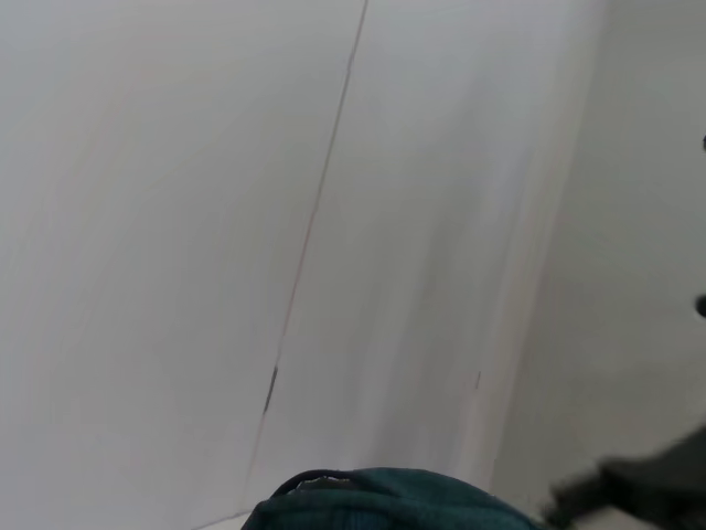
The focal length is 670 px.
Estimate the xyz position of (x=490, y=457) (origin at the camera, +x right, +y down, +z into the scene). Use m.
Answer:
(0.327, 0.428, 1.525)

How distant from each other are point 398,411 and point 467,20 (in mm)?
522

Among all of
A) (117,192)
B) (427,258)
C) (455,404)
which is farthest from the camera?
(455,404)

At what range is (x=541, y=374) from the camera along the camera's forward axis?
5.268ft

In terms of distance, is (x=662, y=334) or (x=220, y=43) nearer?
(x=220, y=43)

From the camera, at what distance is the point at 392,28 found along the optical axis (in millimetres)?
686

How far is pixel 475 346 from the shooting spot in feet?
3.956

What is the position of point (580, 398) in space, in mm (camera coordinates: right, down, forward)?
(544, 300, 1566)

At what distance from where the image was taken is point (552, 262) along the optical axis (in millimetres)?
1635

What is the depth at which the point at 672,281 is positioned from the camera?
153.1 centimetres

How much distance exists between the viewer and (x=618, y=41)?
1.655 m

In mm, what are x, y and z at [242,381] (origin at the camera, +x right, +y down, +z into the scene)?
(-88, 97, 577)

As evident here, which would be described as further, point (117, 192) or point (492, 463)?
point (492, 463)

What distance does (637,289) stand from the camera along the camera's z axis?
5.103 feet

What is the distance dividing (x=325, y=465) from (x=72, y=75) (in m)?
0.518

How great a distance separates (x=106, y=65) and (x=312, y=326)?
0.340 m

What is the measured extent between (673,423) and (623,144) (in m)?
0.651

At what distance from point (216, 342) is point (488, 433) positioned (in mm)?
1034

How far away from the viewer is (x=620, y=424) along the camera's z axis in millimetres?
1526

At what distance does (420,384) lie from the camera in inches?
38.69

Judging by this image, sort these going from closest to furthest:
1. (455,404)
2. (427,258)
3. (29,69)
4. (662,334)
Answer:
(29,69) → (427,258) → (455,404) → (662,334)

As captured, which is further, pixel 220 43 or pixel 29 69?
pixel 220 43

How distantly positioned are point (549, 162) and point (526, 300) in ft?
1.013
